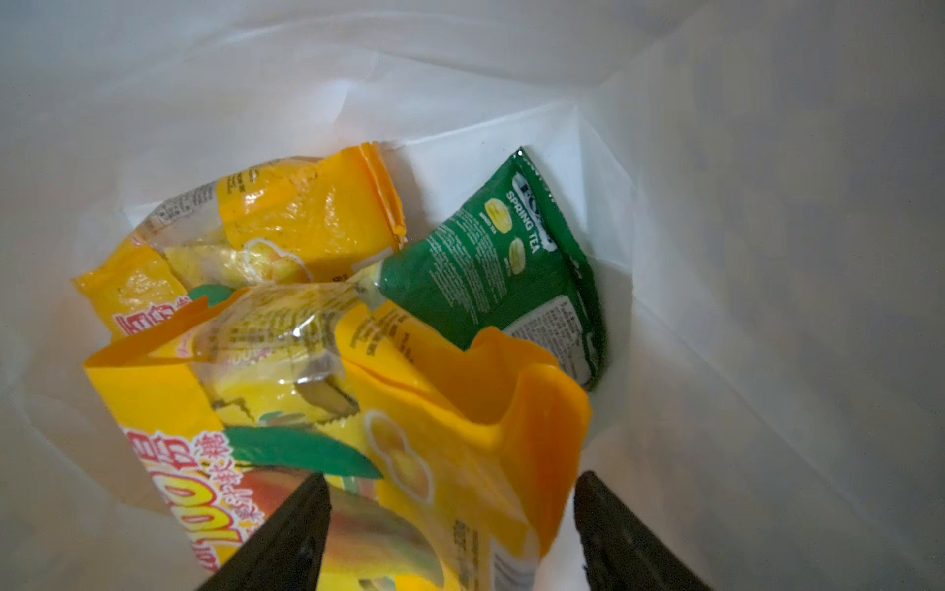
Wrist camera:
How far in front of the end effector tip, along its axis, is the green packet (centimetres)? Answer in JSON. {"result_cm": 9.0}
The green packet: lateral and vertical shift needed to align the TCP (centimetres)? Answer in JSON. Positive means right and down. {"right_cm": 2.1, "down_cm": -2.6}
